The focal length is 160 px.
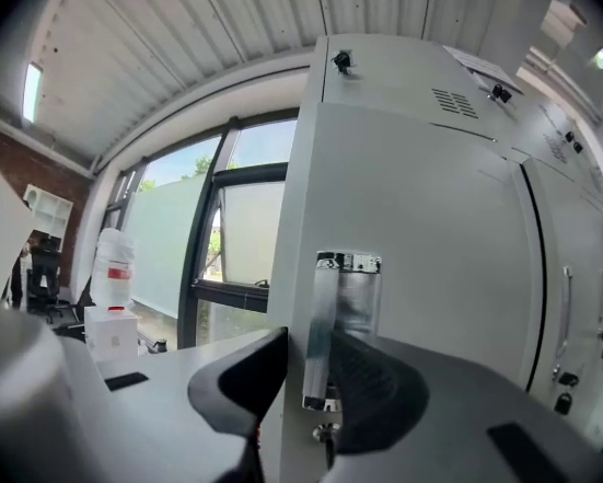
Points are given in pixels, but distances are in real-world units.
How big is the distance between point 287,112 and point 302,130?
4.834 ft

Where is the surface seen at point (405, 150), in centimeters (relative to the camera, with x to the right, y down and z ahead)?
(9.5, -8.5, 12.6)

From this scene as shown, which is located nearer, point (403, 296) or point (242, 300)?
point (403, 296)

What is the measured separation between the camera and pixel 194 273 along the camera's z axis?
1.038 meters

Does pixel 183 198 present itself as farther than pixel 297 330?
Yes

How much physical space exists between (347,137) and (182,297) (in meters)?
1.286

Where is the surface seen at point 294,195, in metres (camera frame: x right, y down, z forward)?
(-0.007, -0.046, 0.163)

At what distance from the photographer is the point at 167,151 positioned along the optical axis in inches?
64.77

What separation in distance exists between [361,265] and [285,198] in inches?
3.99

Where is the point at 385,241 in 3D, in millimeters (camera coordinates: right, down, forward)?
(61, 0, 110)

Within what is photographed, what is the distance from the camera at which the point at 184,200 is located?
133.8 centimetres

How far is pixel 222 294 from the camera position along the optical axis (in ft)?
3.099

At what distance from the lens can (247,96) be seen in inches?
44.30

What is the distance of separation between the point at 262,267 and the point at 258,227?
0.923ft

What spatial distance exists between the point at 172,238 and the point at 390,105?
5.590 ft

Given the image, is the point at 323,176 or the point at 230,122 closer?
the point at 323,176

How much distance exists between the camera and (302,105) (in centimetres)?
19.8

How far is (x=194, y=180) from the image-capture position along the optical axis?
136.4 centimetres

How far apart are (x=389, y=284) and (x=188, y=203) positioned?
5.428 feet

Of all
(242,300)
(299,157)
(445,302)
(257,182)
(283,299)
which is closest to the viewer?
(445,302)

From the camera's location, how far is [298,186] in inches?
6.46

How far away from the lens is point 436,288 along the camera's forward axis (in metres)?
0.088

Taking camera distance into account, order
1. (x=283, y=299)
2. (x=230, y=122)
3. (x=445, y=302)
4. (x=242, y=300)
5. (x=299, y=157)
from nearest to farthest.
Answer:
(x=445, y=302) < (x=283, y=299) < (x=299, y=157) < (x=242, y=300) < (x=230, y=122)
